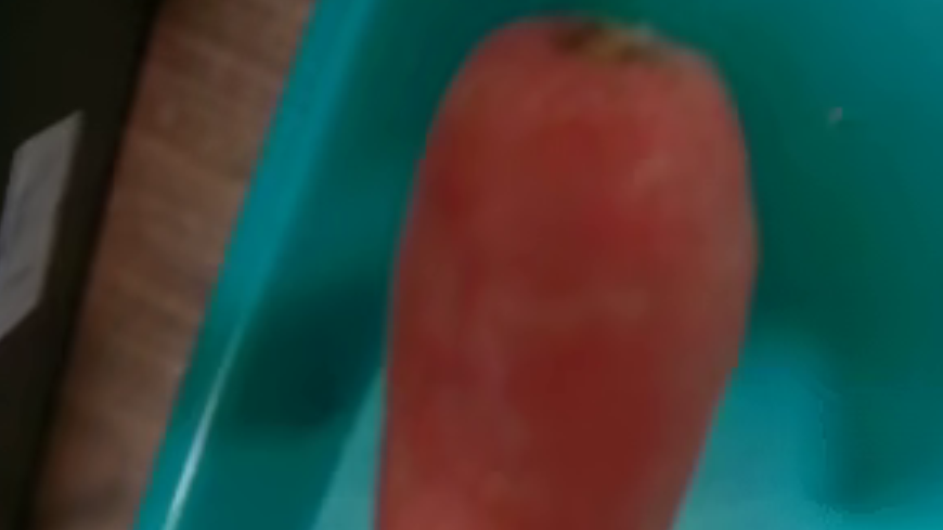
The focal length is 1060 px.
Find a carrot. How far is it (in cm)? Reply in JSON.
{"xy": [577, 235], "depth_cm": 7.8}
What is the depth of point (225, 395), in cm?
11.5
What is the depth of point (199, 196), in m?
0.120
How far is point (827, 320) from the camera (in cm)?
10.9
